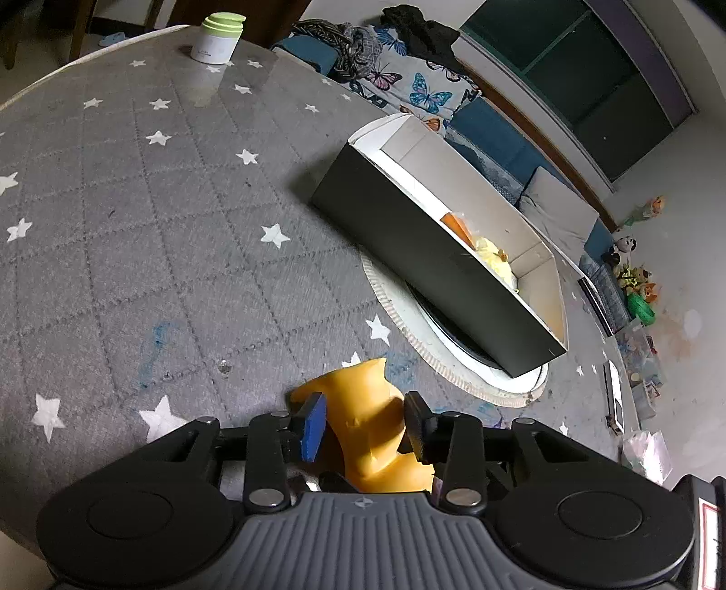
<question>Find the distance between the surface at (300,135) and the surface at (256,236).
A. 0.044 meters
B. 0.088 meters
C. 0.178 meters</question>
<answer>C</answer>
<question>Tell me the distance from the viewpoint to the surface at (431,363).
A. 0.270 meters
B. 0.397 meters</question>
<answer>A</answer>
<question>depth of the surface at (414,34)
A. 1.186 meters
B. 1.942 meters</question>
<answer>A</answer>
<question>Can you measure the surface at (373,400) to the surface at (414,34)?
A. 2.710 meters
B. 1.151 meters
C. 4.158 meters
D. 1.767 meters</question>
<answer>D</answer>
